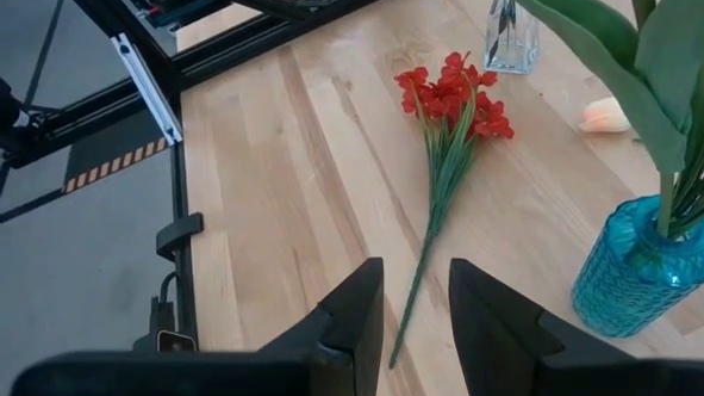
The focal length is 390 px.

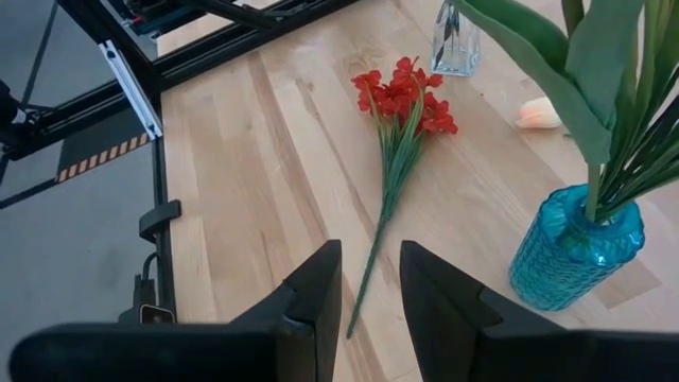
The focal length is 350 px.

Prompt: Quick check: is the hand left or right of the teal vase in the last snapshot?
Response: left

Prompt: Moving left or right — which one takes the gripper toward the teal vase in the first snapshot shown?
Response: right

